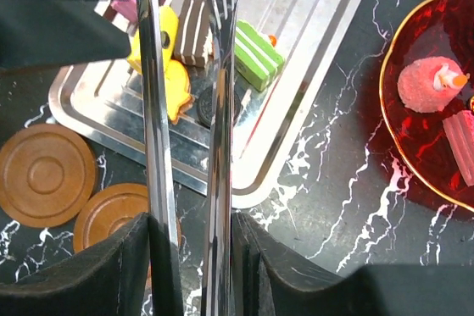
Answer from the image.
Q1. Is the brown saucer seen at (x=45, y=169) more than 16 centimeters in width? Write 1 for yes and 0 for no.
A1. 0

Q2. Checking: how far is the green-and-white sweet seen at (x=258, y=61) from the brown slice seen at (x=456, y=127)? Reply in plain English.
A2. Roughly 20.5 centimeters.

Q3. What's the distance from my viewpoint to the yellow sweet seen at (x=168, y=17)? Reply in plain English.
A3. About 33.7 centimeters.

Q4. Tell me how far it is between the brown saucer seen at (x=45, y=169) and the yellow sweet seen at (x=168, y=17). Reply in plain English.
A4. Just about 20.2 centimeters.

